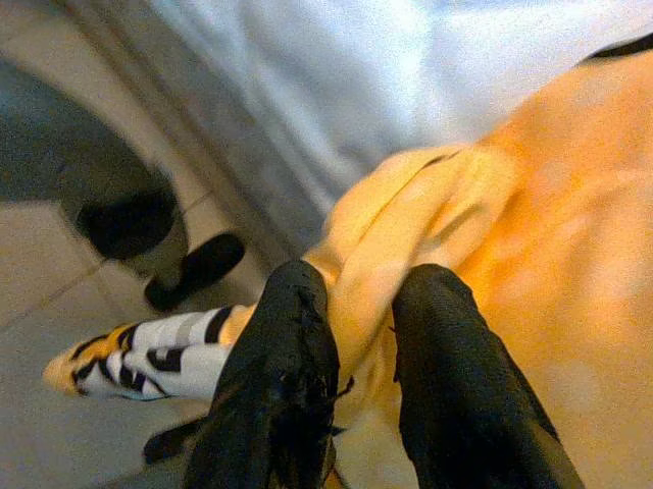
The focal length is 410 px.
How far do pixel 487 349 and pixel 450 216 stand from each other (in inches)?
1.62

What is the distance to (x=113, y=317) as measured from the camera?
67.5cm

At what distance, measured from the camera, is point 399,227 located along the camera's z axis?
0.302 feet

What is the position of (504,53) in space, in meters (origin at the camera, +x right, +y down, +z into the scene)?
(0.062, -0.065, 0.144)

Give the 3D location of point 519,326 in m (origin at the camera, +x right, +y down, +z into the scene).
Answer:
(0.046, 0.021, 0.100)

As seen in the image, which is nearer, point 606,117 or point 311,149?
point 606,117

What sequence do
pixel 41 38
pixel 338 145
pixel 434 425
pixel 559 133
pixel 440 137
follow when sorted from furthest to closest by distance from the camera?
pixel 41 38 → pixel 338 145 → pixel 440 137 → pixel 559 133 → pixel 434 425

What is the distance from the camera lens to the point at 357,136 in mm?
188

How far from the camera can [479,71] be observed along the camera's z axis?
0.148 m

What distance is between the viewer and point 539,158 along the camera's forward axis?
118 millimetres

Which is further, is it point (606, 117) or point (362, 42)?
point (362, 42)

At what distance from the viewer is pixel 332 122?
0.196 meters

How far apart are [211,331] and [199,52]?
0.677 ft

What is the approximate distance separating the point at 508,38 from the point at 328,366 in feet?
0.436

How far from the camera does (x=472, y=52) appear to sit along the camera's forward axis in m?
0.150

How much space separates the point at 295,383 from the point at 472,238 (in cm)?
6.2

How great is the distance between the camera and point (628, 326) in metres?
0.084

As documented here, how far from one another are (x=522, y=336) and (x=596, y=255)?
0.082 feet

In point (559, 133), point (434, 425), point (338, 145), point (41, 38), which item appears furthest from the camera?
point (41, 38)

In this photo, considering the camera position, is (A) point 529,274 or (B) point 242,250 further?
(B) point 242,250

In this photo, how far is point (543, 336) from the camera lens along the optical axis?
0.311 feet

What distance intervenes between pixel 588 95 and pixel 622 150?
0.072 feet

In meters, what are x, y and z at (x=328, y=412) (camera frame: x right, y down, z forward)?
(0.000, 0.028, 0.068)
